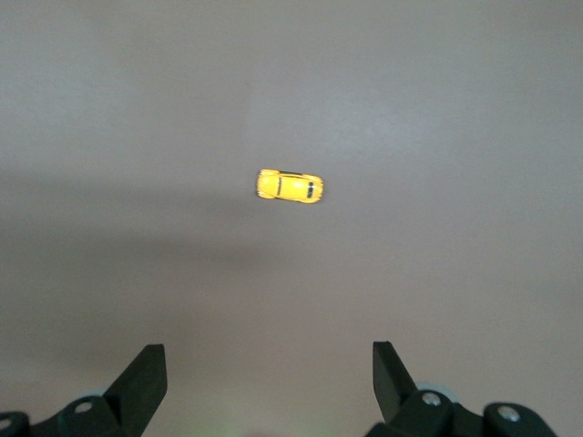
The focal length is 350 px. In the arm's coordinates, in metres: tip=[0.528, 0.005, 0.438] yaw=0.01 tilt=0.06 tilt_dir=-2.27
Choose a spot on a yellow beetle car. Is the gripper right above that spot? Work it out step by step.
Yellow beetle car: pixel (288, 186)
Where the gripper would land: (295, 212)
Error right in the image ≈ -0.010 m
Error up in the image ≈ 0.048 m
Image right, in the arm's axes = (cos(yaw), sin(yaw)) = (cos(0.01), sin(0.01)) = (1.000, 0.010)
Image up, in the arm's axes = (-sin(yaw), cos(yaw)) = (-0.010, 1.000)
Move = error right × image right + error up × image up = -0.010 × (1.000, 0.010) + 0.048 × (-0.010, 1.000) = (-0.010, 0.048) m
Target = tip + move = (0.528, 0.005) + (-0.010, 0.048) = (0.518, 0.053) m
Length of the move = √((-0.010)² + 0.048²) = 0.049 m
Lined up (within 0.02 m)? 0.049 ≥ 0.02, so no
